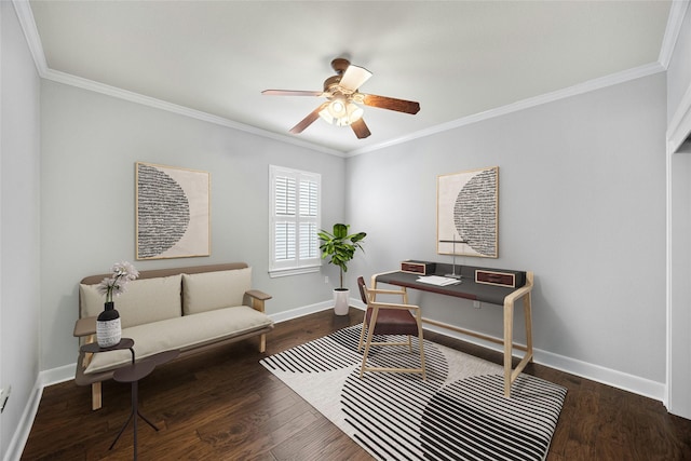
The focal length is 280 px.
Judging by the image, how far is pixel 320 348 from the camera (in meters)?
3.13

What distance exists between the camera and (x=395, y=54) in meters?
2.10

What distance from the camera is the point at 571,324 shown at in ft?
8.68

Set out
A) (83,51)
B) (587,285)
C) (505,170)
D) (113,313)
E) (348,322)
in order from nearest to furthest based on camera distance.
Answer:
(113,313) < (83,51) < (587,285) < (505,170) < (348,322)

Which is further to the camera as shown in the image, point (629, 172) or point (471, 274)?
point (471, 274)

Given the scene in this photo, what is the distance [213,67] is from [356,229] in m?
3.04

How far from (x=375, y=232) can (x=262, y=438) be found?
309cm

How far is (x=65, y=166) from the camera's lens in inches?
97.5

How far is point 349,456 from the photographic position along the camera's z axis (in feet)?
5.49

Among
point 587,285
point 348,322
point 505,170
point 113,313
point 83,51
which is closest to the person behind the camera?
point 113,313

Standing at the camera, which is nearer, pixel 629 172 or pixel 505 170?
pixel 629 172

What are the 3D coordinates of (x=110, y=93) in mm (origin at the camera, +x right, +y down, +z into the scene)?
(-2258, -1319, 2674)

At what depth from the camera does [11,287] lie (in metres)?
1.60

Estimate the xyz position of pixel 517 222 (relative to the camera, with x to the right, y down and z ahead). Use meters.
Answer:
(1.84, -0.08, 2.97)

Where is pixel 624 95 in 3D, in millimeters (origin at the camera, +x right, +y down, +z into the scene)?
(2386, -1154, 2377)

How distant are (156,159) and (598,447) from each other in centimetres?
436

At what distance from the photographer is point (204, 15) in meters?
1.74

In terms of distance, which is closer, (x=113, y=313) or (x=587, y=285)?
(x=113, y=313)

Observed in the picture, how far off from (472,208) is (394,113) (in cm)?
143

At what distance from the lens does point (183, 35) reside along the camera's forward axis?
6.28 ft

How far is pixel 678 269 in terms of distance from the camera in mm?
1996

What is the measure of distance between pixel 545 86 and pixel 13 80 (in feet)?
12.9

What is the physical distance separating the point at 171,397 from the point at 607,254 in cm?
389
